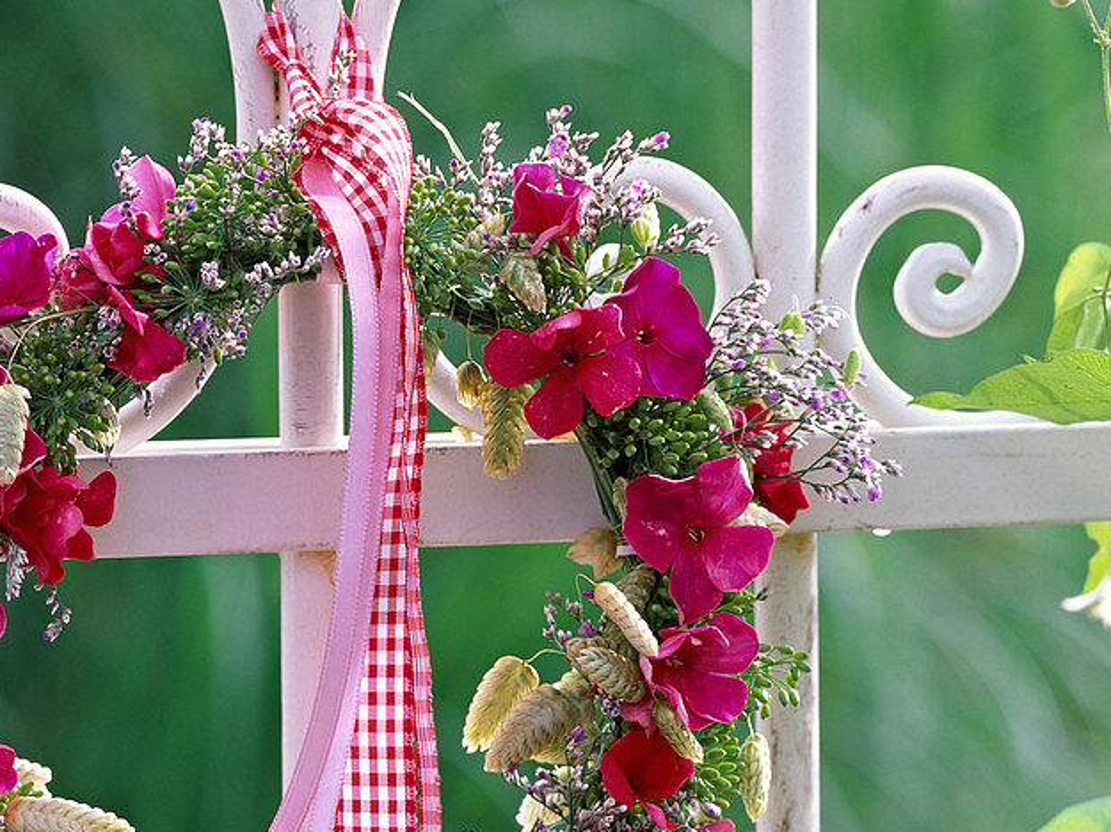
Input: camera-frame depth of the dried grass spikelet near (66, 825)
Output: I'd say 66.7 cm.
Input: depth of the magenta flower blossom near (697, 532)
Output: I'd say 68.3 cm.
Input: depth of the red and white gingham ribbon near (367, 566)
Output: I'd say 67.5 cm.
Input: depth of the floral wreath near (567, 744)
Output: I'd say 69.3 cm.
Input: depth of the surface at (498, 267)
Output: I'd say 69.2 cm.
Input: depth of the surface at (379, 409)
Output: I'd say 68.0 cm.
